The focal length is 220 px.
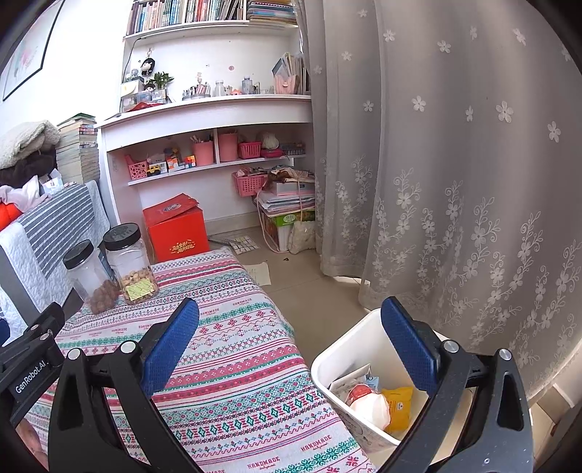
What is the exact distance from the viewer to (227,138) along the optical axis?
39.90 inches

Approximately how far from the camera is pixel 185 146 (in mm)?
1020

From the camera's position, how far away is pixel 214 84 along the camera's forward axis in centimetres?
92.5

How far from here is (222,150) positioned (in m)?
1.024

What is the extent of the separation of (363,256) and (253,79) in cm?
112.4

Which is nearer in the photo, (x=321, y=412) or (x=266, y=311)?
(x=321, y=412)

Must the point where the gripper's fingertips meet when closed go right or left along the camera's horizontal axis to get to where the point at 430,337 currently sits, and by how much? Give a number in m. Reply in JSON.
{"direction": "right", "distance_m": 0.053}

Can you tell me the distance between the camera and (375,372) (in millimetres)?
447

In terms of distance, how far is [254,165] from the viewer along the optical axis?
1.254 m

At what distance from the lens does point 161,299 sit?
1.414 feet

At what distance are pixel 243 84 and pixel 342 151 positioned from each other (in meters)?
0.704

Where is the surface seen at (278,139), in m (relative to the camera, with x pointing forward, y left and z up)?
(1.129, 0.072, 0.531)

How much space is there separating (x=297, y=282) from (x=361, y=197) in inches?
16.82

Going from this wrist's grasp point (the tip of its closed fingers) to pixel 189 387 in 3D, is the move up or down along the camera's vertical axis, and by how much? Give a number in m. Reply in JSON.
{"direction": "down", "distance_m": 0.191}

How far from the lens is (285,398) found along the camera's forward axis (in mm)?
255

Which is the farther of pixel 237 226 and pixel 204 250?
pixel 237 226

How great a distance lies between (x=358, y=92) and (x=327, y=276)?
0.721 meters

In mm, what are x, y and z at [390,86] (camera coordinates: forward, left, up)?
(420, -244, 372)

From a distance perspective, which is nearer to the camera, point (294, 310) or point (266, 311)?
point (266, 311)

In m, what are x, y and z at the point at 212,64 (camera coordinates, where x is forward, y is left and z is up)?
(0.919, 0.440, 0.967)

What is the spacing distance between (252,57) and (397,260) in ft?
4.254

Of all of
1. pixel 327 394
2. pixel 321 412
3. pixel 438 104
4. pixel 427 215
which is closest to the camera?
pixel 321 412

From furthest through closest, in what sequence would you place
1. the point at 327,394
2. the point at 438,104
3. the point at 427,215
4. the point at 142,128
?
the point at 142,128
the point at 427,215
the point at 438,104
the point at 327,394

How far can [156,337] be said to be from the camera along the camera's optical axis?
70 mm

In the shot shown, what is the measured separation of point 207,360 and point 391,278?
53.7 centimetres

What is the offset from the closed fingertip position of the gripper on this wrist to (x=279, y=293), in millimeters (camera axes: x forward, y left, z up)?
(726, 46, -181)

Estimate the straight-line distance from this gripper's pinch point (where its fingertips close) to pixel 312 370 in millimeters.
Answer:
236
